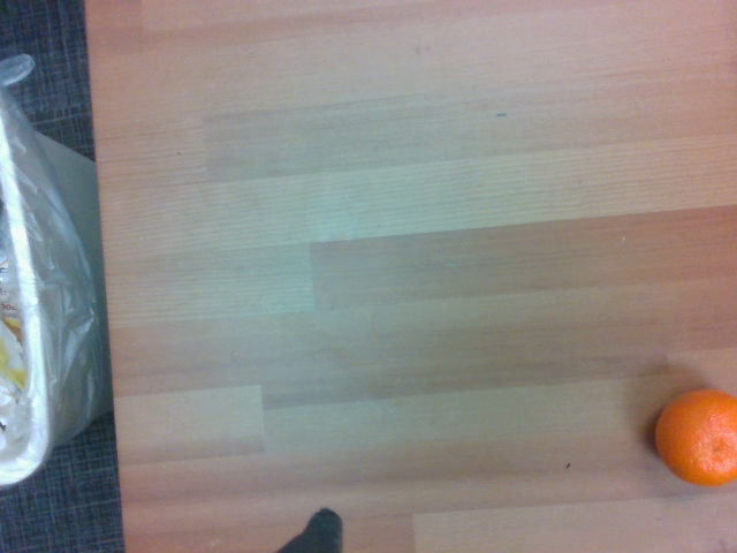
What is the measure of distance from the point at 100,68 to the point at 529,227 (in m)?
0.278

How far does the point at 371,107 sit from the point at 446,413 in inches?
7.52

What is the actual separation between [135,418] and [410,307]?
7.09 inches

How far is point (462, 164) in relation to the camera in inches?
16.74

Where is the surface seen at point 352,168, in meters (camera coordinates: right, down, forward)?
(-0.010, -0.062, 0.425)

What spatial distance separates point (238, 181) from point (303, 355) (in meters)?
0.113

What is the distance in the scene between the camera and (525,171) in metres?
0.425

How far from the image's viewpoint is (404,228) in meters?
0.425

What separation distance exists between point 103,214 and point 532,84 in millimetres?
273

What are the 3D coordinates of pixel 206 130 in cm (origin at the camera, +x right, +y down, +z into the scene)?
(-9.9, -8.5, 42.7)

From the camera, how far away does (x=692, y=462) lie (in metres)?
0.389

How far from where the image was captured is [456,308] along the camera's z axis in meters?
0.424

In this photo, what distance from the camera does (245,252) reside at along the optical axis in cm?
42.5

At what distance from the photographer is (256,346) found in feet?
1.392

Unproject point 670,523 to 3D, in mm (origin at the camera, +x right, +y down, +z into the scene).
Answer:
(179, 151, 420)

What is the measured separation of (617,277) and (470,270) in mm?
90

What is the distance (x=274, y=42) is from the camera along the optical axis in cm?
42.7

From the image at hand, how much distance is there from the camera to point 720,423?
38.8 centimetres
